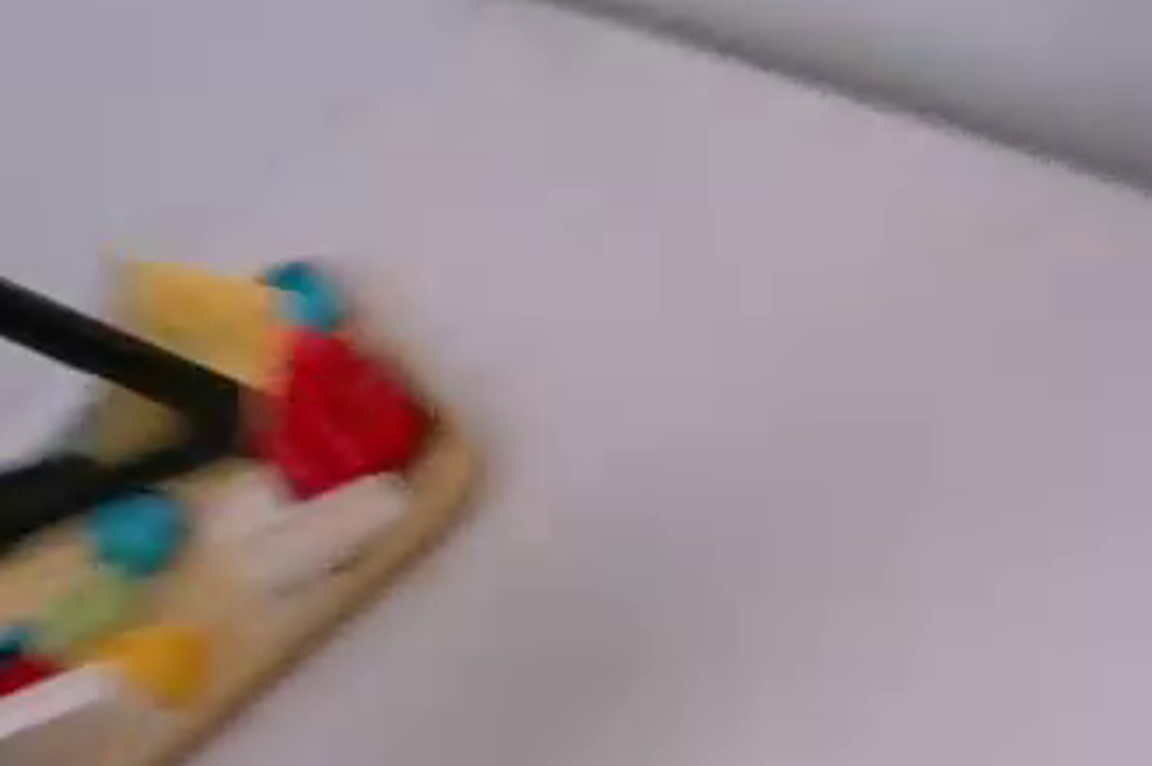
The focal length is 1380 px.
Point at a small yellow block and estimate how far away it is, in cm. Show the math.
Pixel: (166, 655)
Opposite edges: (121, 637), (206, 679)
Apparent size = sqrt((206 - 121)^2 + (679 - 637)^2) = 95 px
Physical size ≈ 3.5 cm
Depth = focal length * physical size / apparent size = 1380 * 3.5 / 95 = 50.8 cm
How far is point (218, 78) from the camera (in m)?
0.78
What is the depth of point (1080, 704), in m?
0.31
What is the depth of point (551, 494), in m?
0.47
